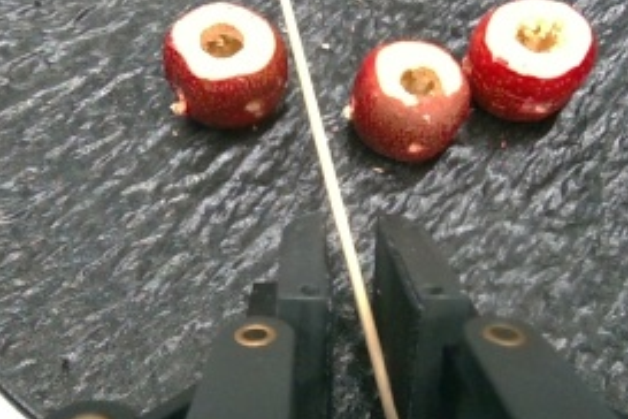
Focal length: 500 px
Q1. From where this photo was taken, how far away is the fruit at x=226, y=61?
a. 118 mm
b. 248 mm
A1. a.

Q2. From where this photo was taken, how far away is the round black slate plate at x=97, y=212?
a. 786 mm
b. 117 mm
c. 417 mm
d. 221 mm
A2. b.

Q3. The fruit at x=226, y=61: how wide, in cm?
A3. 2.9 cm.

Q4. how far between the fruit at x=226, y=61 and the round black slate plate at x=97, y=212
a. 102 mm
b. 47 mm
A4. b.

